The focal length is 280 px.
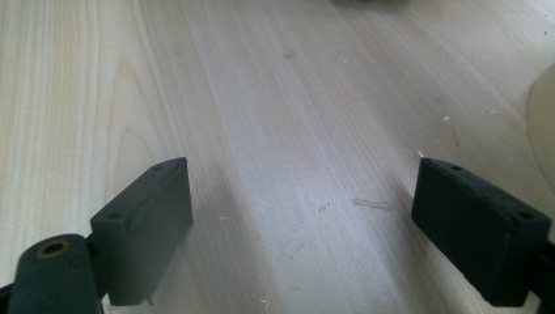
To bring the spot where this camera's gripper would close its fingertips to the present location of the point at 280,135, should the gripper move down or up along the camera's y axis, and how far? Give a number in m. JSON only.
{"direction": "up", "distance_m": 0.017}

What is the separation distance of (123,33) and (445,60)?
0.167 metres

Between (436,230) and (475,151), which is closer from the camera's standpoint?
(436,230)

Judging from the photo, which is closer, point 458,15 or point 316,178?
point 316,178

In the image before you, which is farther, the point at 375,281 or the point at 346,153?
the point at 346,153

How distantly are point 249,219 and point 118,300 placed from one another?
0.048 m

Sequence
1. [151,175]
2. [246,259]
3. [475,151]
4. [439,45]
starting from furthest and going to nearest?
[439,45], [475,151], [246,259], [151,175]

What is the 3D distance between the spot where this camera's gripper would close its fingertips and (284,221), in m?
0.019

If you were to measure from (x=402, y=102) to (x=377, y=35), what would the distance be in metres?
0.045

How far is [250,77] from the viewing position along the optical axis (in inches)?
5.30

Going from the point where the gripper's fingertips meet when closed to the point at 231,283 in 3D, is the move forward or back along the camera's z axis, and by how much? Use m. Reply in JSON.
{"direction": "back", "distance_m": 0.021}

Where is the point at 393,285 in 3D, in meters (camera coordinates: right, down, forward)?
(0.038, 0.041, 0.091)

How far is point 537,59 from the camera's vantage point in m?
0.140

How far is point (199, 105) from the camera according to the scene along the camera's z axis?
12.7 centimetres

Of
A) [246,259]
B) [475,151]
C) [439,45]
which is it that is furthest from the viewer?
[439,45]

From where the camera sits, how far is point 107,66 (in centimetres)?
13.9

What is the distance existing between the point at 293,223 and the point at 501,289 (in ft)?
0.192

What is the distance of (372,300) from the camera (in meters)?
0.089

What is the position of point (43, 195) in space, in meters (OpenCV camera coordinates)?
(-0.088, 0.014, 0.106)

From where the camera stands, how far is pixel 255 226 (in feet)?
0.328

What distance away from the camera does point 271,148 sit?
0.116 m

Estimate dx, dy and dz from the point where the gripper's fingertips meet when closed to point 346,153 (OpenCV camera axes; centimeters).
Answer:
(1.9, -1.0, 0.2)

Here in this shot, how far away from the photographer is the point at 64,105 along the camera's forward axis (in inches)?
5.01

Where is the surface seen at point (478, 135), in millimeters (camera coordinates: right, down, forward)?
(85, -9, 119)

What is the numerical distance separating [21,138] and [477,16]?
0.763 ft

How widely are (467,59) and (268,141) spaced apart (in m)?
0.110

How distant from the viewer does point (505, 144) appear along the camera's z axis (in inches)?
4.58
